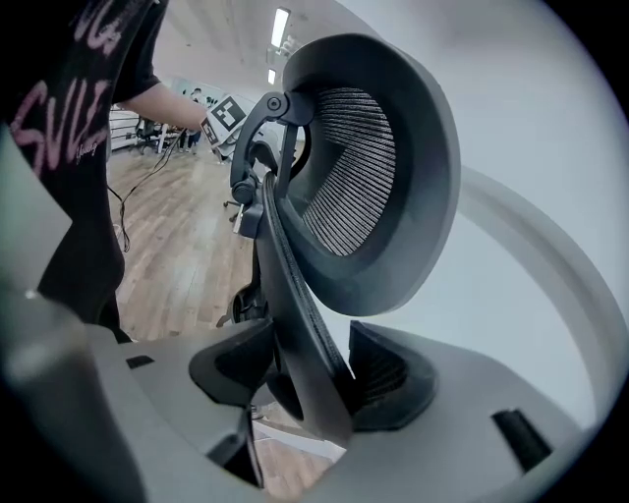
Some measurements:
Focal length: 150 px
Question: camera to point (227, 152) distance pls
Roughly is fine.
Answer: Maybe 0.24 m.

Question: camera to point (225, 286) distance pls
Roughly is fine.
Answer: Maybe 1.09 m.

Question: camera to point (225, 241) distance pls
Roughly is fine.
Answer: Maybe 1.45 m.

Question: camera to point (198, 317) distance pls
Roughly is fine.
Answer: Maybe 0.79 m.

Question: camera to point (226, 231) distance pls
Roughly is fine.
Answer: Maybe 1.56 m.

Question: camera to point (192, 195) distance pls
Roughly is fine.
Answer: Maybe 1.63 m.

